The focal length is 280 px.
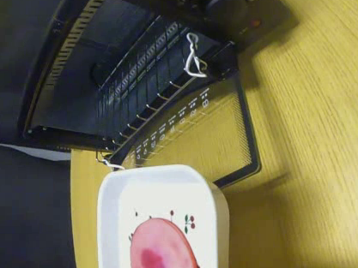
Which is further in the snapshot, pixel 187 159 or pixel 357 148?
pixel 187 159

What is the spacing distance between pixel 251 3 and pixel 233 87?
10.2 cm

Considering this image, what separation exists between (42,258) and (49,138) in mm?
486

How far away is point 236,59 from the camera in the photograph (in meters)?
0.236

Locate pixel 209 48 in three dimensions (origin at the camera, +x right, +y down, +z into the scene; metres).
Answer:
(0.024, -0.086, 0.228)

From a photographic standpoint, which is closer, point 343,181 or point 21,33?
point 343,181

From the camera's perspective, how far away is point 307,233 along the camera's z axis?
0.179 m

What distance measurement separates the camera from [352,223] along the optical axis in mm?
153

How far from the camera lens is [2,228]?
582mm

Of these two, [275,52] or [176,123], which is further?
[176,123]

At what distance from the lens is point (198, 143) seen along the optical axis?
0.987 feet

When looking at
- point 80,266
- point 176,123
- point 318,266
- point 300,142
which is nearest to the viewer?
point 318,266

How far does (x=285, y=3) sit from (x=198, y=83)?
13.6cm

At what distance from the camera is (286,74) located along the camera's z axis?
22.7cm

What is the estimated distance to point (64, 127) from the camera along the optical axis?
14.94 inches

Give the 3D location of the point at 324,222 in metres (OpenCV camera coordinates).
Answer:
(0.104, 0.073, 0.170)

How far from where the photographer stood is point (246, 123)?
0.822 ft

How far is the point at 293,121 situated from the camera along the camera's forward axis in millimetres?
212

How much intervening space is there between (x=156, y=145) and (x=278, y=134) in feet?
0.603

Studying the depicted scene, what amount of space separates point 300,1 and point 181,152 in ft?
0.762

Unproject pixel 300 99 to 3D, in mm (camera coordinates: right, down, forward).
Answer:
(98, -35, 211)

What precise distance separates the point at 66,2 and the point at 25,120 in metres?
0.170

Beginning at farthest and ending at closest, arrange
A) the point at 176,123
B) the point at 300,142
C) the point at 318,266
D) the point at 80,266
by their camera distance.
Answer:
the point at 80,266 > the point at 176,123 > the point at 300,142 > the point at 318,266
